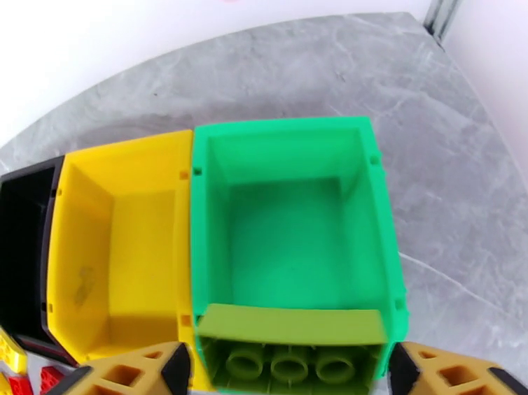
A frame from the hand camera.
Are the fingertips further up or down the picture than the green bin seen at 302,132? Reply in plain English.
The fingertips are further down in the picture.
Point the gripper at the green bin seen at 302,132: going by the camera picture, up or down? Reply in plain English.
Up, as the camera sees it.
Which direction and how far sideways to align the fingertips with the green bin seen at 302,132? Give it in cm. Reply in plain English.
That's 0.8 cm right.
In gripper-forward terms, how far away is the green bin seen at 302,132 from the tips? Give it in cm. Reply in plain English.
Around 13.5 cm forward.
